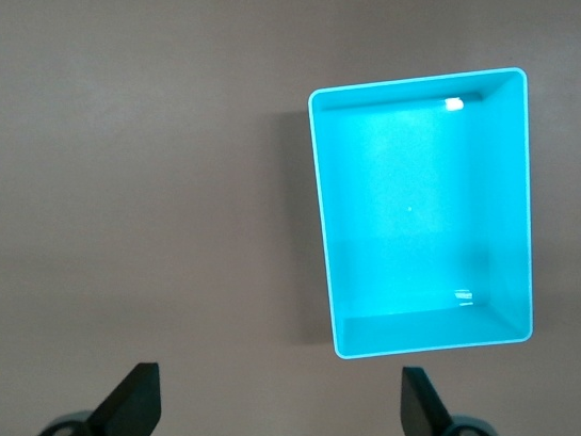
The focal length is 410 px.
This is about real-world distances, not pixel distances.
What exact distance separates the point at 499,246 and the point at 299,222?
0.873 ft

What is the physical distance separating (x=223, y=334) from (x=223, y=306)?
0.043m

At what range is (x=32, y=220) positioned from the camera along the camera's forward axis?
603 mm

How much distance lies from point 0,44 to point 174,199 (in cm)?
30.5

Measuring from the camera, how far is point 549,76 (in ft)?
1.730

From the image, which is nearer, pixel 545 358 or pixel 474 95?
pixel 474 95

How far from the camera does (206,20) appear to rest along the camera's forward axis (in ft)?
1.796

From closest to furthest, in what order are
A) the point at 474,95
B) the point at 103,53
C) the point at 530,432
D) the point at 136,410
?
the point at 136,410 → the point at 474,95 → the point at 103,53 → the point at 530,432

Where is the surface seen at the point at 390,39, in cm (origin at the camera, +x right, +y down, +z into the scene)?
(13.1, -23.3, 53.5)

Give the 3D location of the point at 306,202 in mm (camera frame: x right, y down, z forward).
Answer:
(23, -22, 573)

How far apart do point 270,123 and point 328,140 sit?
0.082 m

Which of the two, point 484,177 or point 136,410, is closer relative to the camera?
point 136,410

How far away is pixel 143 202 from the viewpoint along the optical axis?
58.8cm

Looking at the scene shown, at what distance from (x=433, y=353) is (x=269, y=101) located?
43.0 centimetres

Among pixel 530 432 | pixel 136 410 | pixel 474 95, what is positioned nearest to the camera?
pixel 136 410

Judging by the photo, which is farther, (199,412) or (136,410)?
(199,412)

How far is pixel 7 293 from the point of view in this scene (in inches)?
24.49

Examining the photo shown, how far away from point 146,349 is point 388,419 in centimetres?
38.0

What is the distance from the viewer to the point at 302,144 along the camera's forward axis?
56.2 centimetres

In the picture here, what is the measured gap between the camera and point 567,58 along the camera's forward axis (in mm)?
523

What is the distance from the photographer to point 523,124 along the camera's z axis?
0.417m

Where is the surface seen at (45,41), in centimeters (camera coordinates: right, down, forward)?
(-32.6, -23.6, 56.5)

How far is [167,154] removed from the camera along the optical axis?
22.69 inches
